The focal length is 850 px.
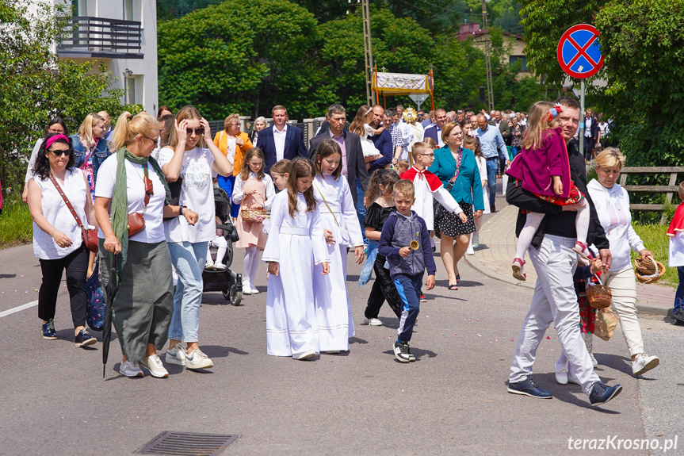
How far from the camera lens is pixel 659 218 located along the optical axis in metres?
15.0

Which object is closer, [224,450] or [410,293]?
[224,450]

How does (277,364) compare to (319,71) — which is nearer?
(277,364)

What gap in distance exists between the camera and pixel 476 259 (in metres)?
12.8

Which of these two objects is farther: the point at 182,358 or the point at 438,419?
the point at 182,358

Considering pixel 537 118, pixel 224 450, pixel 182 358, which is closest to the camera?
pixel 224 450

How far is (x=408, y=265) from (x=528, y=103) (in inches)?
2672

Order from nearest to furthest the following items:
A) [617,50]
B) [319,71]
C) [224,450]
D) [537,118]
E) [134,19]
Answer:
[224,450] → [537,118] → [617,50] → [134,19] → [319,71]

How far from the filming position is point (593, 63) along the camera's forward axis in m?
12.2

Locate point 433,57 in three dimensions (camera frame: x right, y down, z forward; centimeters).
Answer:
(760, -1408, 7062)

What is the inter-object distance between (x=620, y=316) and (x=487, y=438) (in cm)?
212

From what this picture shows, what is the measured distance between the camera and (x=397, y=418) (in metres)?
5.43

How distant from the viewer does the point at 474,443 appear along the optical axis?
4934mm

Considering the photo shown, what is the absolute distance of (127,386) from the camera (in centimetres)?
618

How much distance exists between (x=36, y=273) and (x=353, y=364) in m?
6.40

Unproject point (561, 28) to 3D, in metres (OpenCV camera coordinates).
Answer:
(7.64, -6.92, 29.75)

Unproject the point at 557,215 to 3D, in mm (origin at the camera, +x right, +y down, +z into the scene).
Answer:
(1426, -84, 5656)

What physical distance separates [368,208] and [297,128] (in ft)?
15.2

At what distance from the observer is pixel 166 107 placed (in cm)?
1215

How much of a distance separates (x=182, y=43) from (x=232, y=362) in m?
57.2

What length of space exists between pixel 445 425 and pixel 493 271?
665 centimetres

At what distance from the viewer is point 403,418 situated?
543cm

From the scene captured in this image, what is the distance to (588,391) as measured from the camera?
5531mm
